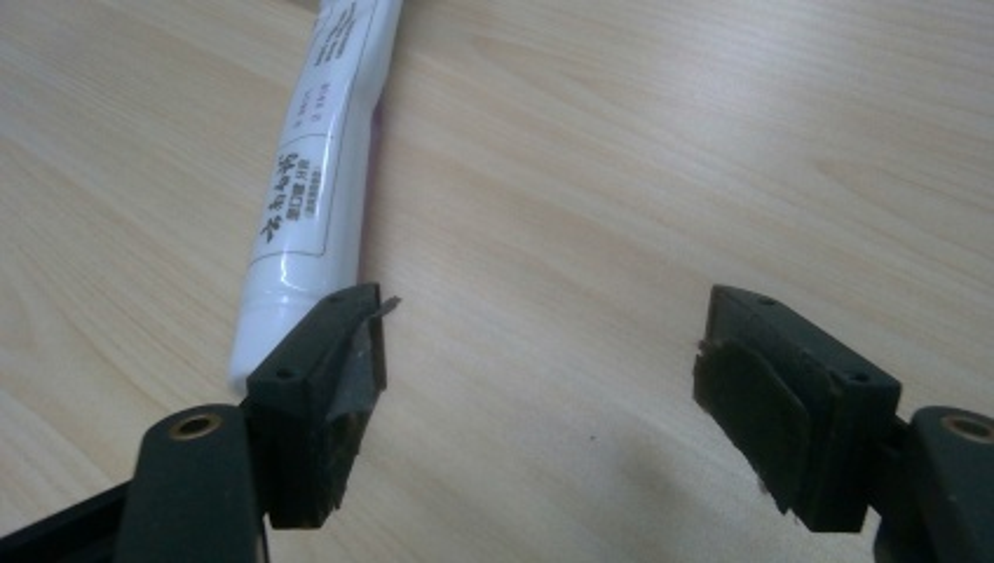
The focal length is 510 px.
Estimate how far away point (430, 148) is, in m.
0.193
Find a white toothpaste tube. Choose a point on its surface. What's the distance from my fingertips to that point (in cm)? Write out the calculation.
Where the fingertips would meet: pixel (536, 311), depth ≈ 11.2 cm
White toothpaste tube: pixel (308, 233), depth ≈ 13.8 cm
Ahead = object depth - fingertip depth = 13.8 - 11.2 = 2.6 cm
Right of the fingertips ≈ -6.0 cm
Down from the fingertips ≈ -1.9 cm
Straight-line distance = √(ahead² + right² + down²) = √(2.6² + (-6.0)² + (-1.9)²) = 6.8 cm
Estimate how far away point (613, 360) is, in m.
0.145
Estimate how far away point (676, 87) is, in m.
0.201
